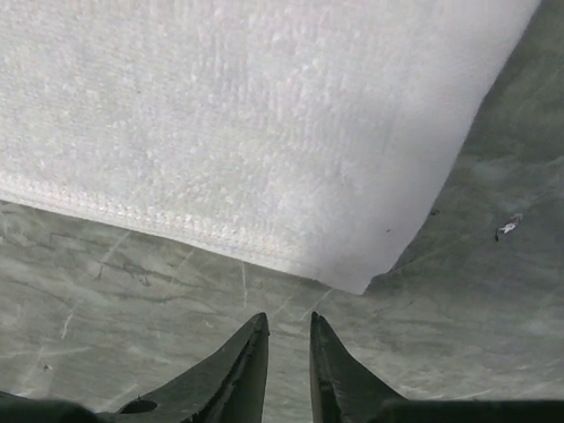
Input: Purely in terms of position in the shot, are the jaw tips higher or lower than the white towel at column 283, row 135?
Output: Lower.
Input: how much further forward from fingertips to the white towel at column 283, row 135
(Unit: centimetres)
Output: 1.8 cm.
